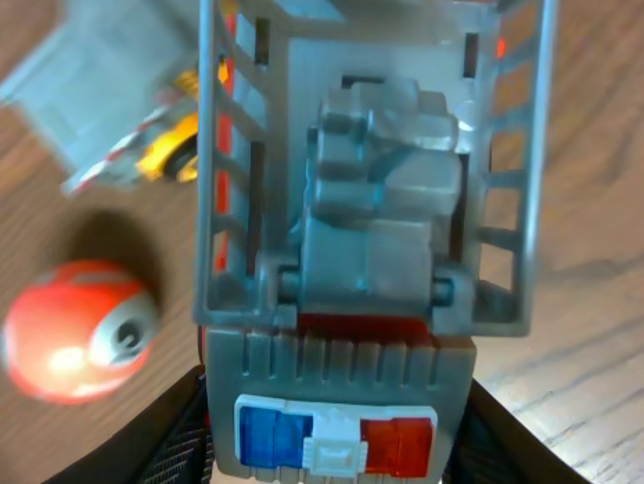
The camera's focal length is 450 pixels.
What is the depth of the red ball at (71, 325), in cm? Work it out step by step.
Actual size ≈ 5.4 cm
Edge pixels: (37, 280), (118, 386)
Apparent size = √((118 - 37)² + (386 - 280)²) = 133 px
Distance from the camera = focal length · actual size / apparent size = 450 · 5.4 / 133 = 18.3 cm
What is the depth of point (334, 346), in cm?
7.1
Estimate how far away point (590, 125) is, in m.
0.196
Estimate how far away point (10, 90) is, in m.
0.158
